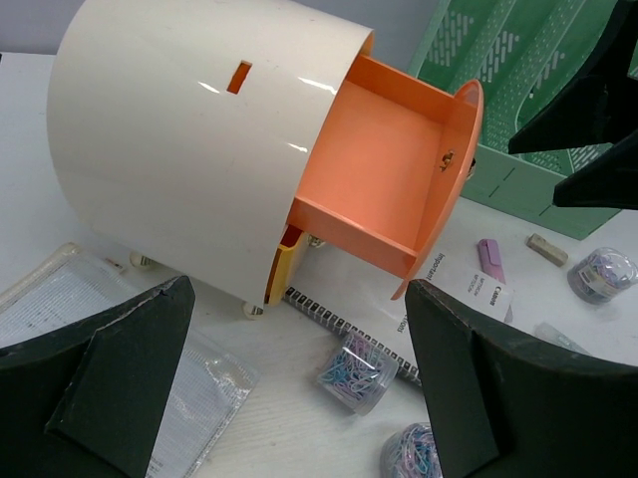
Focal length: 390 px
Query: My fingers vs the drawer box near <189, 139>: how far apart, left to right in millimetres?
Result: 66 millimeters left
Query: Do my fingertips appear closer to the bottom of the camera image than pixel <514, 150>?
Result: yes
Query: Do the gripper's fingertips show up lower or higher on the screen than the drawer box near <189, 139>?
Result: lower
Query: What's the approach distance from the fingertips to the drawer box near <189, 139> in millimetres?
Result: approx. 108 millimeters
